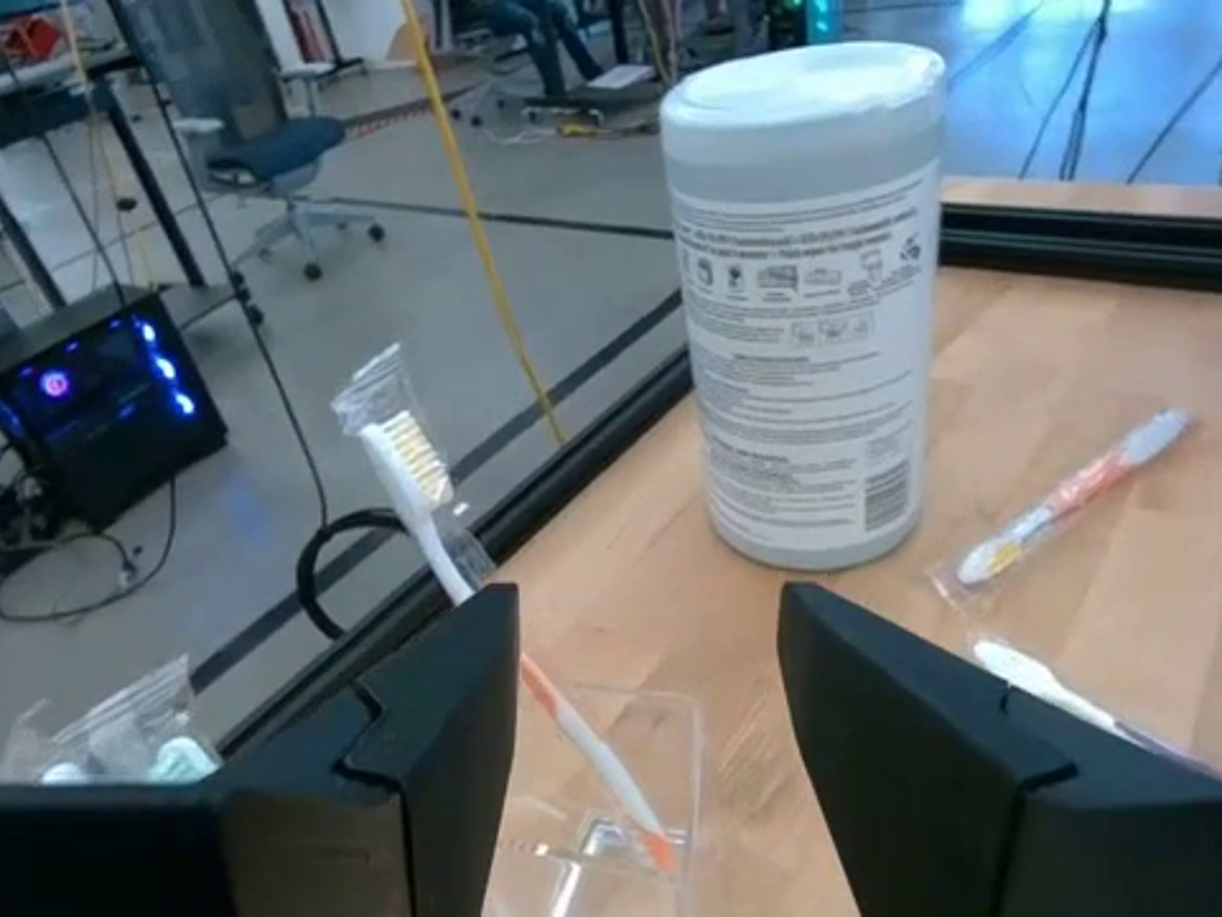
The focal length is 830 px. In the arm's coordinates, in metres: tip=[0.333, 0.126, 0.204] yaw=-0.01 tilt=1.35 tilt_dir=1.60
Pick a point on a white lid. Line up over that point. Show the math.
White lid: pixel (785, 98)
Spot straight below the gripper: below the image
Offset right in the image ≈ 0.071 m
Offset up in the image ≈ 0.241 m
Image right, in the arm's axes = (cos(yaw), sin(yaw)) = (cos(-0.01), sin(-0.01)) = (1.000, -0.010)
Image up, in the arm's axes = (-sin(yaw), cos(yaw)) = (0.010, 1.000)
Move = offset right × image right + offset up × image up = 0.071 × (1.000, -0.010) + 0.241 × (0.010, 1.000) = (0.073, 0.240) m
Target = tip + move = (0.333, 0.126) + (0.073, 0.240) = (0.406, 0.366) m
Length of the move = √(0.073² + 0.240²) = 0.251 m
Lined up before moving (within 0.02 m)? 0.251 ≥ 0.02, so no
